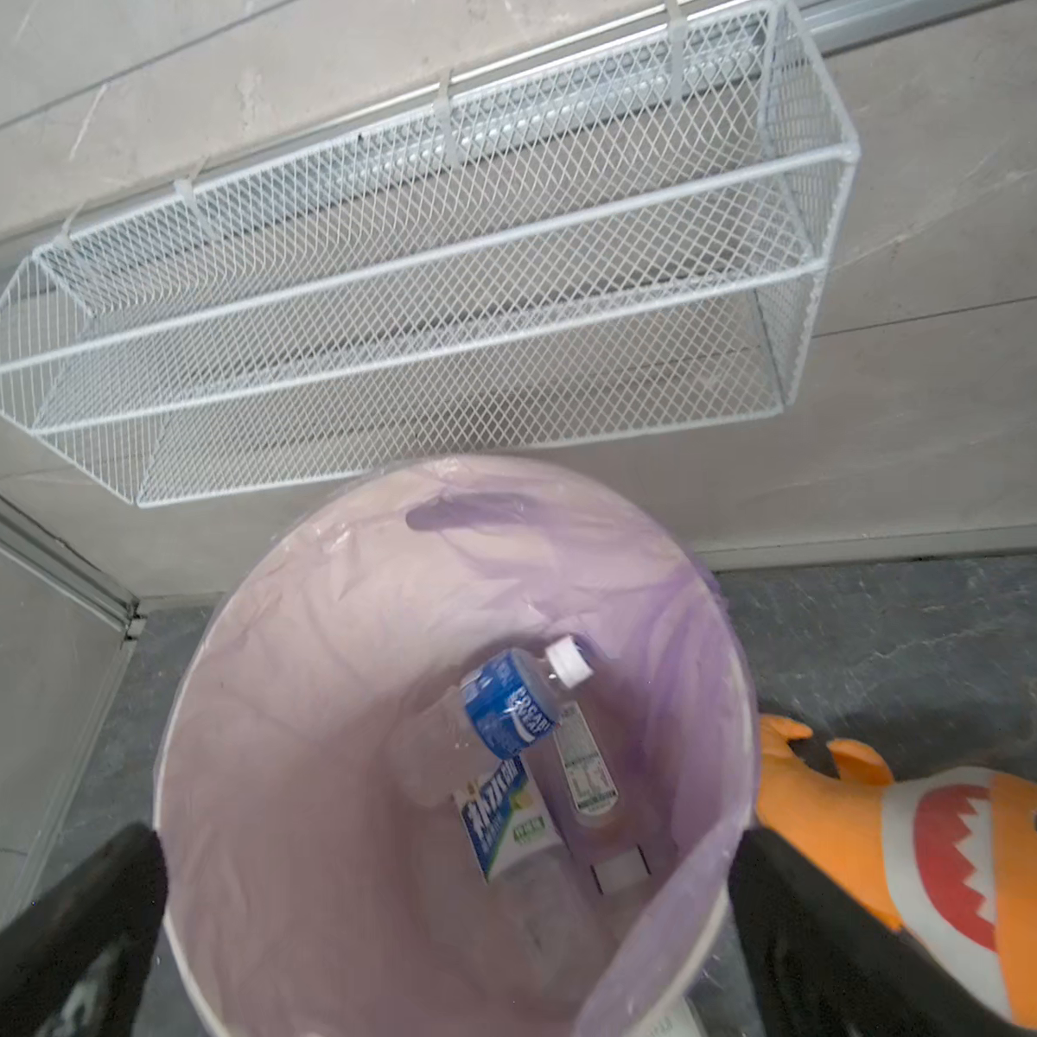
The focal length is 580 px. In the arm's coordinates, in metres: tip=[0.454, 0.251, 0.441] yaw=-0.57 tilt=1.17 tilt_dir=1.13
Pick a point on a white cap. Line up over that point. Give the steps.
White cap: at (564, 653)
Spot straight below the gripper: (616, 983)
Error right in the image ≈ 0.003 m
Error up in the image ≈ 0.179 m
Image right, in the arm's axes = (cos(yaw), sin(yaw)) = (cos(-0.57), sin(-0.57)) = (0.842, -0.540)
Image up, in the arm's axes = (-sin(yaw), cos(yaw)) = (0.540, 0.842)
Move = error right · image right + error up · image up = 0.003 · (0.842, -0.540) + 0.179 · (0.540, 0.842) = (0.099, 0.149) m
New position = tip + move = (0.454, 0.251) + (0.099, 0.149) = (0.553, 0.400) m
Distance to move = √(0.099² + 0.149²) = 0.179 m
Lined up to begin with (within 0.02 m)? 0.179 ≥ 0.02, so no
